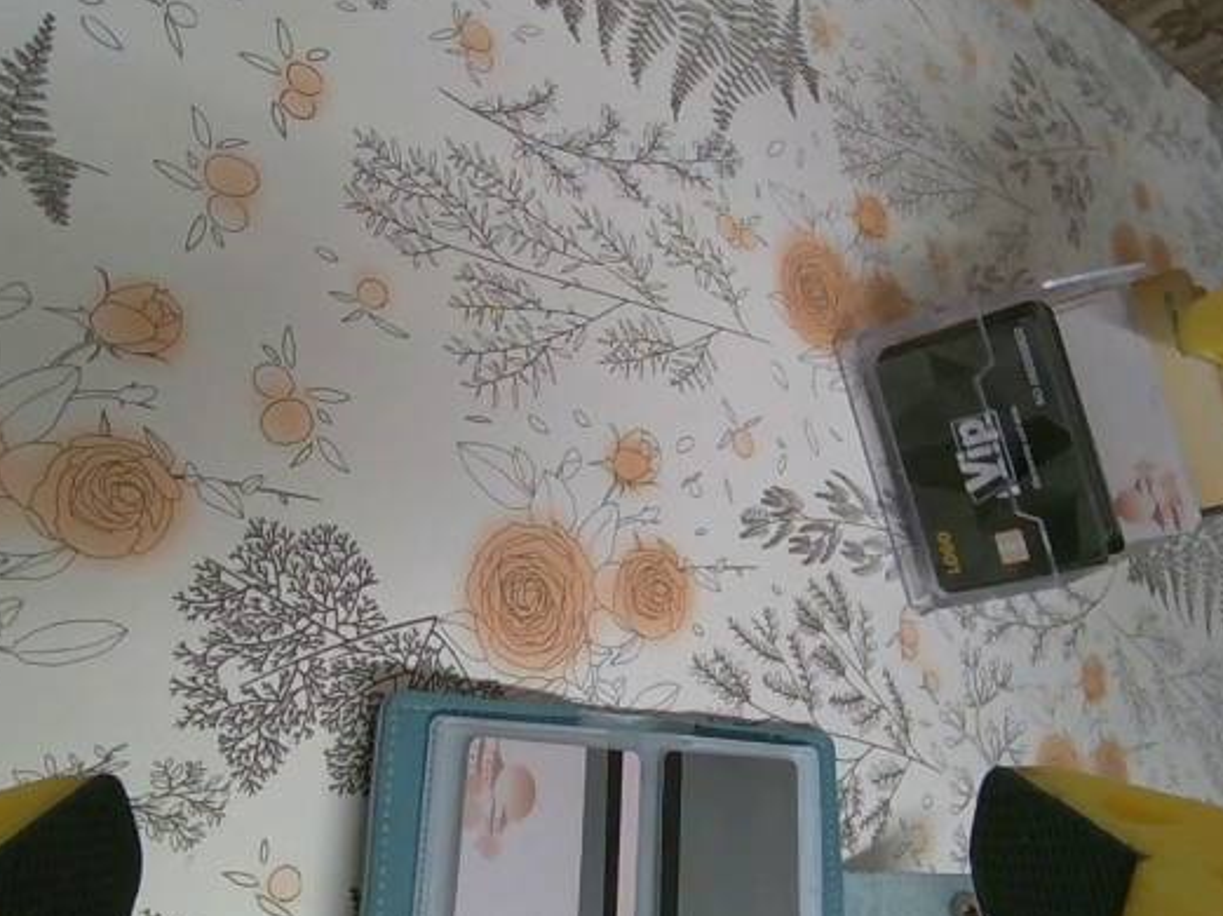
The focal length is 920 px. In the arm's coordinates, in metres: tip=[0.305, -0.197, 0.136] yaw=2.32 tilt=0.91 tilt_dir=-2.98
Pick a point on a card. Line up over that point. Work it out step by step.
Card: at (543, 900)
Spot straight below the gripper: (216, 774)
Gap right in the picture ≈ 0.075 m
Gap up in the picture ≈ -0.030 m
Picture right, in the arm's axes = (cos(yaw), sin(yaw)) = (cos(2.32), sin(2.32)) = (-0.681, 0.732)
Picture up, in the arm's axes = (-sin(yaw), cos(yaw)) = (-0.732, -0.681)
Move = gap right × picture right + gap up × picture up = 0.075 × (-0.681, 0.732) + (-0.030) × (-0.732, -0.681) = (-0.029, 0.075) m
Target = tip + move = (0.305, -0.197) + (-0.029, 0.075) = (0.276, -0.122) m
Distance to move = √((-0.029)² + 0.075²) = 0.080 m
Lined up to begin with (within 0.02 m)? 0.080 ≥ 0.02, so no
